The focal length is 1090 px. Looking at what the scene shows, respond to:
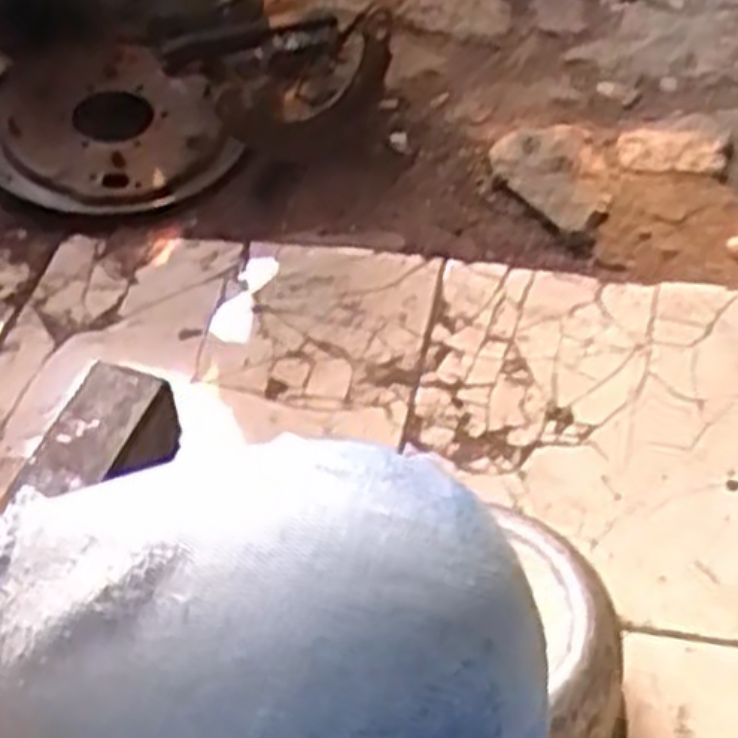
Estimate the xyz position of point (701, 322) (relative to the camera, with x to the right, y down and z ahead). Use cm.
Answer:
(30.7, -4.2, 101.9)

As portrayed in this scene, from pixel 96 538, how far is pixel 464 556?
0.101m

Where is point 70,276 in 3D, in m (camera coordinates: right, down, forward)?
(-0.293, -0.090, 1.084)

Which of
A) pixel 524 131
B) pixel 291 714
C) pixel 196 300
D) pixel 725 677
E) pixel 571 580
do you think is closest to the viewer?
pixel 291 714

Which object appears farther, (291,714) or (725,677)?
(725,677)

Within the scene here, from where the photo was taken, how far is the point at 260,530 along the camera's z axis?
0.911ft

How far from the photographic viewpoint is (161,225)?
1.107 metres

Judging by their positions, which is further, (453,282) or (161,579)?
(453,282)

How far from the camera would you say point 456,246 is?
1107mm

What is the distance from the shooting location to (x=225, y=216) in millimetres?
1101

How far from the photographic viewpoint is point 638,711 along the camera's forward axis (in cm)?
75.2

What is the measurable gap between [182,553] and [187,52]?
1.154 m

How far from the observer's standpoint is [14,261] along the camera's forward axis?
3.618 ft

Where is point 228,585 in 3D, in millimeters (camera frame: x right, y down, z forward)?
(-36, 55, 273)

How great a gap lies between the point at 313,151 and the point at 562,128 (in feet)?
0.848

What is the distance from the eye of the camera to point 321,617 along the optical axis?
26.7 cm

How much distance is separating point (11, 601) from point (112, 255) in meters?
0.836

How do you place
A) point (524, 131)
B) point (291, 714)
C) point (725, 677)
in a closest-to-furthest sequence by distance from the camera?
point (291, 714)
point (725, 677)
point (524, 131)

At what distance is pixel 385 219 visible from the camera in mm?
1116

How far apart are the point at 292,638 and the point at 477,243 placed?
90.4 centimetres

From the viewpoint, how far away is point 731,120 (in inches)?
50.13

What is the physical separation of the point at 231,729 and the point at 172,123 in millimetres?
971

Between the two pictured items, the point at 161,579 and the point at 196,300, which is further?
the point at 196,300
